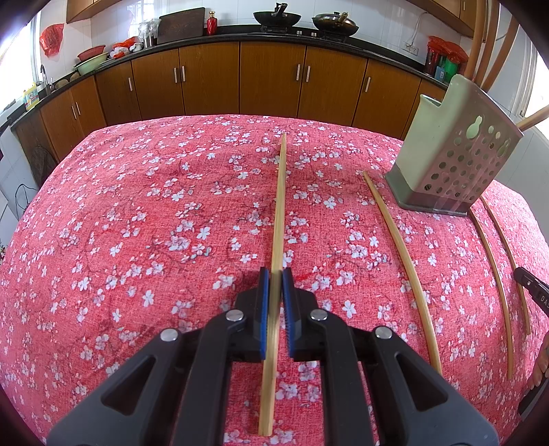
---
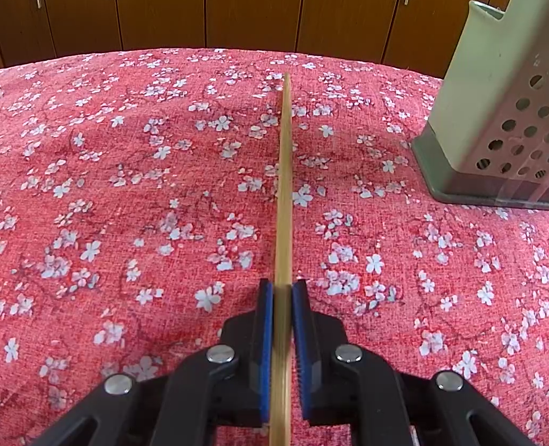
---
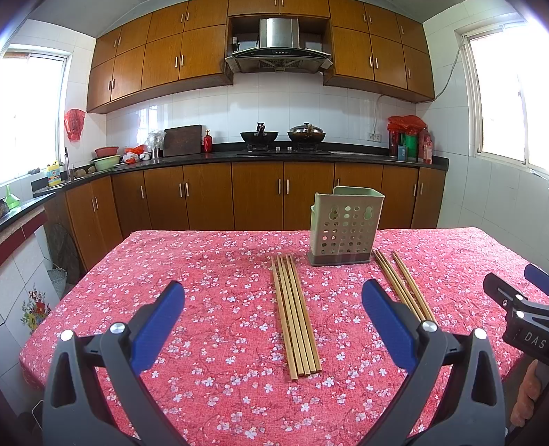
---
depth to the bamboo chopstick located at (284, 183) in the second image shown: 157 mm
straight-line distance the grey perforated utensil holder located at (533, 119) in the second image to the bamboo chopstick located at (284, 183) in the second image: 134 mm
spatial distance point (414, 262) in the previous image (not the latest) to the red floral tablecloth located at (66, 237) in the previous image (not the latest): 164 mm
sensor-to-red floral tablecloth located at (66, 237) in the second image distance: 134 mm
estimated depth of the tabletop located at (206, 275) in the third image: 365 mm
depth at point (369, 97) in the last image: 1789 mm
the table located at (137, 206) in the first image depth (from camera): 155 mm
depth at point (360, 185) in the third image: 1547 mm
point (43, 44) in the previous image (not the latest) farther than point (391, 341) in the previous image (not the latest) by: 965 mm
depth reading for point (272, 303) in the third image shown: 305 mm
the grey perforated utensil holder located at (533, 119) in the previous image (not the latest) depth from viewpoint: 121 mm
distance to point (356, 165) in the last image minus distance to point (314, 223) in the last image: 1099 mm
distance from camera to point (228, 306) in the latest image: 293 mm
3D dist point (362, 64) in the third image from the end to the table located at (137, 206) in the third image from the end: 1360 mm
